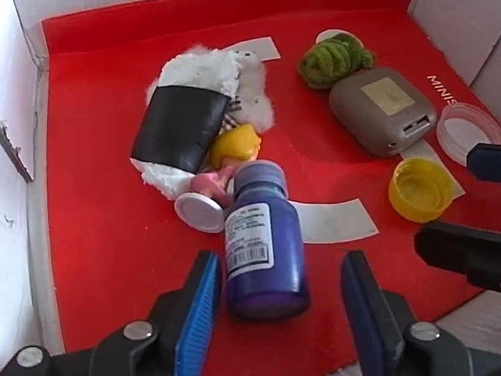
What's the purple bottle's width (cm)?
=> 2.5 cm
